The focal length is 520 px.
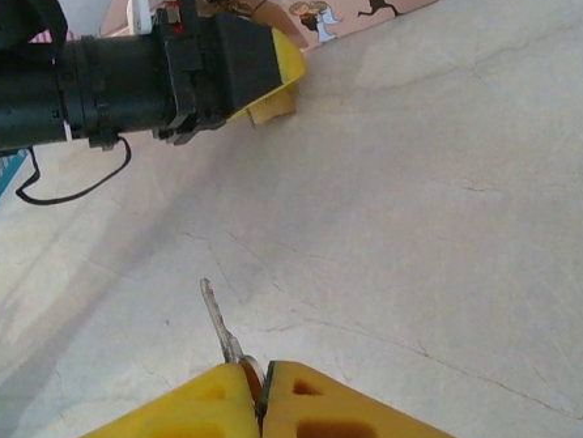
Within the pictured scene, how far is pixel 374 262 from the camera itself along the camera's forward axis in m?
0.263

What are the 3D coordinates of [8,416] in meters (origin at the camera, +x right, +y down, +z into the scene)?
(-0.223, 0.156, 0.392)

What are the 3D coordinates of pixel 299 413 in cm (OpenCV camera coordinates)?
(0.1, 2.7, 7.3)

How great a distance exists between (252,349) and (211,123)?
13.0 cm

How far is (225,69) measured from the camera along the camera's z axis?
0.290 meters

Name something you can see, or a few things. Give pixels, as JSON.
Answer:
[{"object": "thin silvery key", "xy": [215, 319]}]

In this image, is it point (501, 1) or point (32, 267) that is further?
point (32, 267)

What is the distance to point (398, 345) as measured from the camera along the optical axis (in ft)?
0.780

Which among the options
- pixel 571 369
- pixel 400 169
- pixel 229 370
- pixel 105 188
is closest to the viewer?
pixel 229 370

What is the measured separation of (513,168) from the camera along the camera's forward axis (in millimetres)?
241

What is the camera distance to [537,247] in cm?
22.1

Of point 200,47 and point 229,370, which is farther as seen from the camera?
point 200,47

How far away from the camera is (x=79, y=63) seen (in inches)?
9.74

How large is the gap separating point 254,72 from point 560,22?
0.520 ft

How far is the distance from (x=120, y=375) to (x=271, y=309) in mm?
125

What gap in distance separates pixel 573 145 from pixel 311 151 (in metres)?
0.142

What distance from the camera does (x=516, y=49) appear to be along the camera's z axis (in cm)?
26.5

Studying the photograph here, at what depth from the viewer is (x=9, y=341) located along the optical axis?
1.434 ft
